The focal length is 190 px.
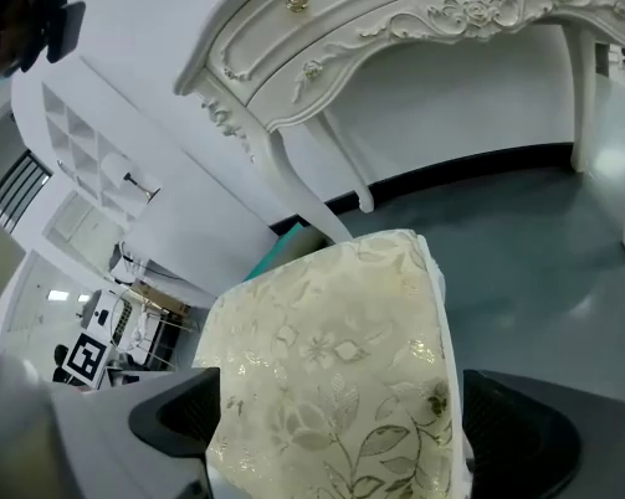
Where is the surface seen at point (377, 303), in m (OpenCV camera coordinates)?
(0.048, 0.039, 0.129)

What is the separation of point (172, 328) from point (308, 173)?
2173 mm

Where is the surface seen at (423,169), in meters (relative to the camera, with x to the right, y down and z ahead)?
(0.445, -0.348, 0.688)

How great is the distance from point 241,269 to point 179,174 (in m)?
0.639

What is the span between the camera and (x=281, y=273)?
0.221 metres

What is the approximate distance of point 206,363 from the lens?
8.48 inches

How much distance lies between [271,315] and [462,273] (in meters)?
0.538

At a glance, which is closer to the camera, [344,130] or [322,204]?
[322,204]

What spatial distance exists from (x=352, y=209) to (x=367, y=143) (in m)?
0.353

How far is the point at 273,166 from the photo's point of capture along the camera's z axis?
0.409 meters

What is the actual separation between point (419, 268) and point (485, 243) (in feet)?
1.784

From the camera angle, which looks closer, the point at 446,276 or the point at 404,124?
the point at 446,276

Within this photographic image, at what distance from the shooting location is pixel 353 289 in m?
0.147

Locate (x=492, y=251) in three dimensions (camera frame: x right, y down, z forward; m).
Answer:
(0.524, -0.015, 0.412)

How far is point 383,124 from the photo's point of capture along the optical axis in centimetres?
61.8

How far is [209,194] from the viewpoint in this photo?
1.034 metres

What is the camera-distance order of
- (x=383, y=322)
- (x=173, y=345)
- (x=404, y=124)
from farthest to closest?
(x=173, y=345) → (x=404, y=124) → (x=383, y=322)

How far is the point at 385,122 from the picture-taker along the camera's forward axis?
0.608 m

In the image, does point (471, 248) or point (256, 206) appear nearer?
point (471, 248)

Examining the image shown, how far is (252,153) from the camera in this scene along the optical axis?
40.1 centimetres

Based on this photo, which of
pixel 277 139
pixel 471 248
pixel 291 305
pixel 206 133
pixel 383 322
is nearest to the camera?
pixel 383 322

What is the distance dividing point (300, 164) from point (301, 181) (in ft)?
1.529

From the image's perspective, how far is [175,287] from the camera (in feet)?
4.243
